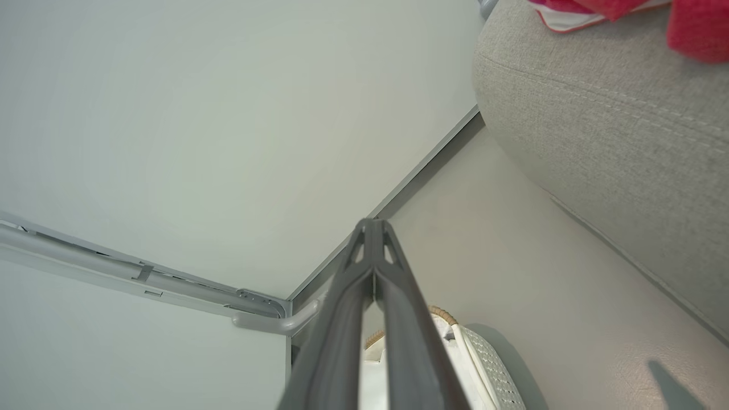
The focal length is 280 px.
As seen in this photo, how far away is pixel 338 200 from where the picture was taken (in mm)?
732

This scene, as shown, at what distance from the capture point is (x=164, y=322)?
0.627 meters

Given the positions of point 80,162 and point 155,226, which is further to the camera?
point 155,226

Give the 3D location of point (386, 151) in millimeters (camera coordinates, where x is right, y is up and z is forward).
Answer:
(55, 126, 676)

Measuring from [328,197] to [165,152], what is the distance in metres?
0.365

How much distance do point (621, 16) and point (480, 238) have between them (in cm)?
47.0

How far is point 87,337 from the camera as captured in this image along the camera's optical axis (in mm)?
513

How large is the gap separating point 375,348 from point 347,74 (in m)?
0.517

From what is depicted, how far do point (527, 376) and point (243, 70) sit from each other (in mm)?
698

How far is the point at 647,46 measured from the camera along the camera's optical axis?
15.4 centimetres

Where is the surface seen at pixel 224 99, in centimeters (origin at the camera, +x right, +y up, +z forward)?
(-26.9, 20.1, 53.3)

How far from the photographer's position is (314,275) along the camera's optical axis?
88.7 centimetres

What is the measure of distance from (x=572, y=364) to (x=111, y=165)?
882mm

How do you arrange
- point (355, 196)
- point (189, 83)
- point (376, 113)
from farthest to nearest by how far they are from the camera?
point (355, 196) > point (376, 113) > point (189, 83)

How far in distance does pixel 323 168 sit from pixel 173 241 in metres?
0.430

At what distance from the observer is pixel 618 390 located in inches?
12.98

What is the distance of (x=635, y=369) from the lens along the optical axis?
0.326 metres

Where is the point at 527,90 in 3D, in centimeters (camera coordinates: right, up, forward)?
(14.5, 10.1, 24.5)

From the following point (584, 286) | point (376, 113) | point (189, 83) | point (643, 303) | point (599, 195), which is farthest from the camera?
point (376, 113)

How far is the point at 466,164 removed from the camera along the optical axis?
0.697 m

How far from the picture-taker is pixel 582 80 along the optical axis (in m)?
0.192

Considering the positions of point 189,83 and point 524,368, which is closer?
point 524,368
